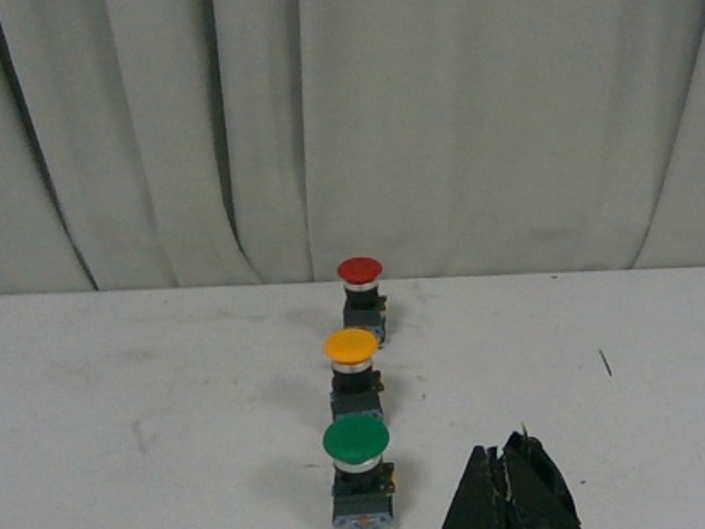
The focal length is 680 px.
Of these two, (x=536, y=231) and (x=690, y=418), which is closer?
(x=690, y=418)

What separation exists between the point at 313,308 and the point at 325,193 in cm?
11.2

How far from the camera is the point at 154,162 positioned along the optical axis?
636mm

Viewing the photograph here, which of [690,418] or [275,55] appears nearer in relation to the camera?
[690,418]

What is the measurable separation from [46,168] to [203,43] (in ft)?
0.64

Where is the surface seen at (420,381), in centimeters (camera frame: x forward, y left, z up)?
(55.3, -5.6, -9.7)

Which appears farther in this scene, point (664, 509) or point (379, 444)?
point (664, 509)

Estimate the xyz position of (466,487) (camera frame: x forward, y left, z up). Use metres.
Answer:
(0.085, -0.015, -0.029)

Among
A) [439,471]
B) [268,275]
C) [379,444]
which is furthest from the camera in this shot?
[268,275]

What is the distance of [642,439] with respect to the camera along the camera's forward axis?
1.540 feet

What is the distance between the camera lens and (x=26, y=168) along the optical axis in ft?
2.15

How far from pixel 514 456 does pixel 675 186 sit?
0.61 m

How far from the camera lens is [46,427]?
542 mm

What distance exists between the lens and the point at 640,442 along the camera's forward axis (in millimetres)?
466

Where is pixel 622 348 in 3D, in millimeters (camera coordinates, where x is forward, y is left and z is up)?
(569, -234, -73)

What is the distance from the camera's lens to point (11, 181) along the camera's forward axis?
66.2 centimetres

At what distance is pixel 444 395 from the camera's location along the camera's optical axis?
53.4 centimetres

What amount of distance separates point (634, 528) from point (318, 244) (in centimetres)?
40.0

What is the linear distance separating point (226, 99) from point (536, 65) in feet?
0.87

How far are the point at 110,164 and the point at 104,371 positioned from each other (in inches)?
7.47

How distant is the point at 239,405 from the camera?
0.55 metres

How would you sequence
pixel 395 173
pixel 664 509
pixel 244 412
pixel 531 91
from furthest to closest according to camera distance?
pixel 395 173
pixel 531 91
pixel 244 412
pixel 664 509

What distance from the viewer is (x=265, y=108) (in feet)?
1.99
